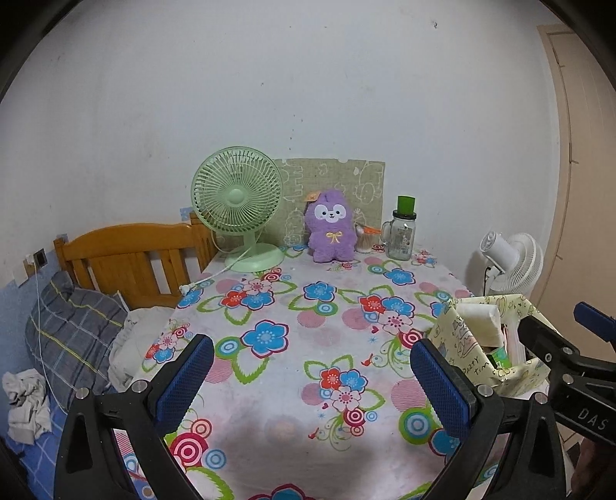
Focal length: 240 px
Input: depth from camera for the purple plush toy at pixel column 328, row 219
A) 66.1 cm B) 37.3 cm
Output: A)
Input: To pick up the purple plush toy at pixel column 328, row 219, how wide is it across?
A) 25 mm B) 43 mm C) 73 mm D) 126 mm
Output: D)
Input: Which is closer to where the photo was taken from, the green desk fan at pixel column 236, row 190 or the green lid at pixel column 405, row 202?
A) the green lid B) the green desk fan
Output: B)
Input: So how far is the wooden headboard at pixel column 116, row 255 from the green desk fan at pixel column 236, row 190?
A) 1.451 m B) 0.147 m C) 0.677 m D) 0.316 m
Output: C)
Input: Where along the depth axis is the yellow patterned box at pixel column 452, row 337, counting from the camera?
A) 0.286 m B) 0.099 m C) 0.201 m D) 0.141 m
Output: A)
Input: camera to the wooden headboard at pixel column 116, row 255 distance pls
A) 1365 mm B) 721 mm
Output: B)
